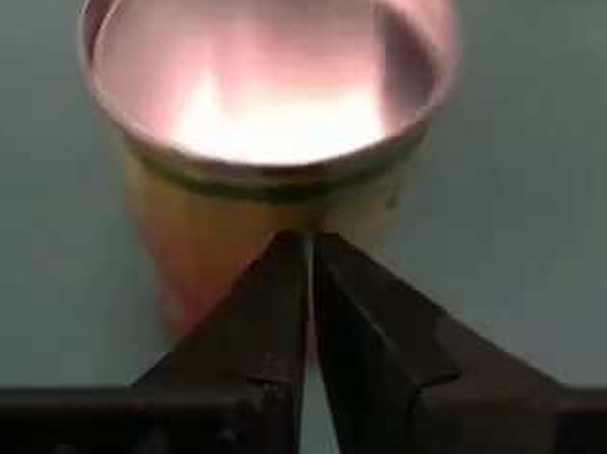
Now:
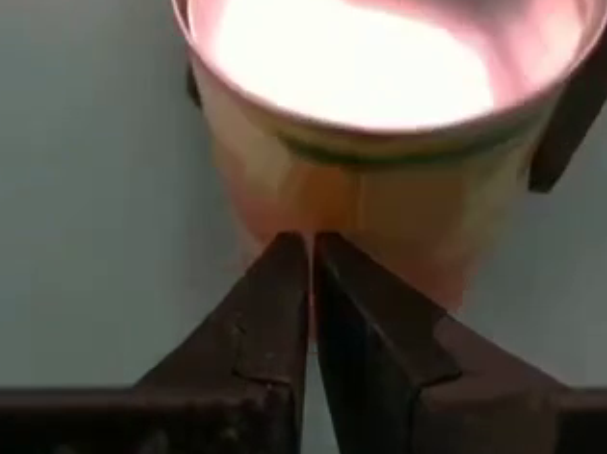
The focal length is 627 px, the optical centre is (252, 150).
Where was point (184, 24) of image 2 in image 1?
moved
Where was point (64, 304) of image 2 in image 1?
[3, 319]
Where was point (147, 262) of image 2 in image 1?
[85, 279]
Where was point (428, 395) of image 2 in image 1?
on the gripper
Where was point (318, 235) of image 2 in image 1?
on the gripper
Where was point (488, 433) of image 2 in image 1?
on the gripper
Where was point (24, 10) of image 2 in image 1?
out of view
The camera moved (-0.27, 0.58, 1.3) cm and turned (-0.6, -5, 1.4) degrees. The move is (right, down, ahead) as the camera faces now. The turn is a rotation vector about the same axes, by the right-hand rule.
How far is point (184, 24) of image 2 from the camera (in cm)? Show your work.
In image 1: it moved, so can't triangulate
Depth ≈ 10.0 cm
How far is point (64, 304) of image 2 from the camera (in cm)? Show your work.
In image 1: (3, 319)
Lens distortion: small
With the camera's turn undone = (3, 319) rotated by (0.6, 5, -1.4) degrees = (69, 312)
Disparity in y = 312 − 304 = 8 px, too small to triangulate
Depth ≈ 17.4 cm
